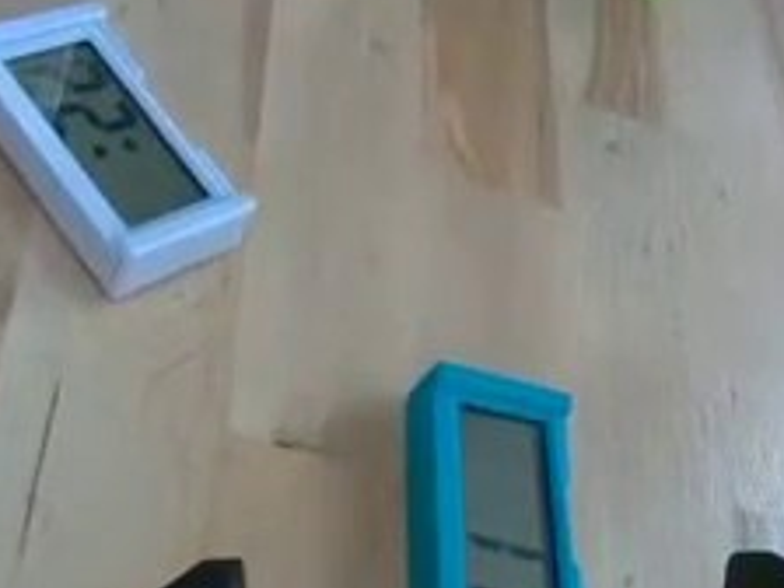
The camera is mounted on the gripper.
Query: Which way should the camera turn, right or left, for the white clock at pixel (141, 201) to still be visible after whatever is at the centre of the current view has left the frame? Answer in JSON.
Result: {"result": "left"}
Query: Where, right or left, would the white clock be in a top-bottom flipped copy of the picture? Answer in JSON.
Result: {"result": "left"}
